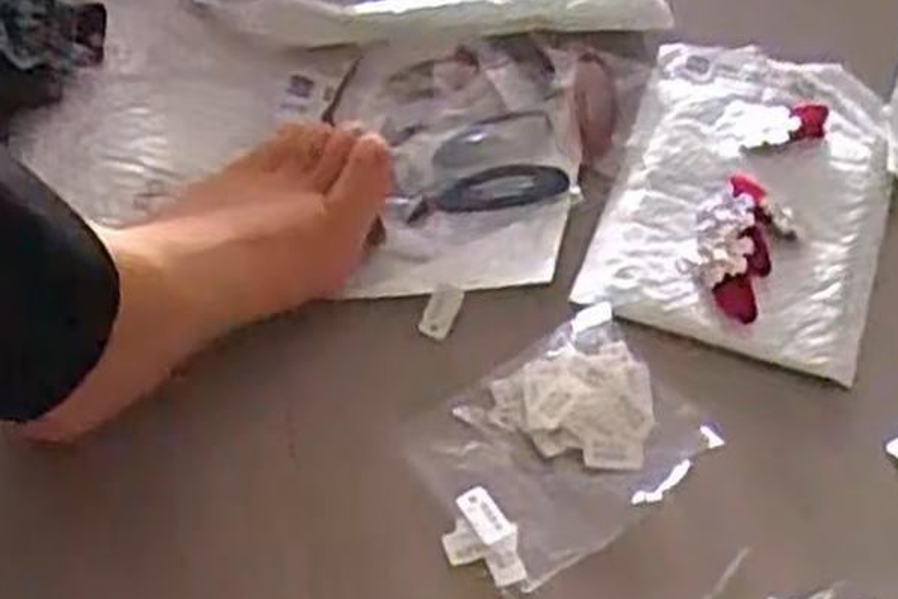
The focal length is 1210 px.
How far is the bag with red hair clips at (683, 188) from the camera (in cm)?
57.5
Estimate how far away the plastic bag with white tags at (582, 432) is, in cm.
51.0
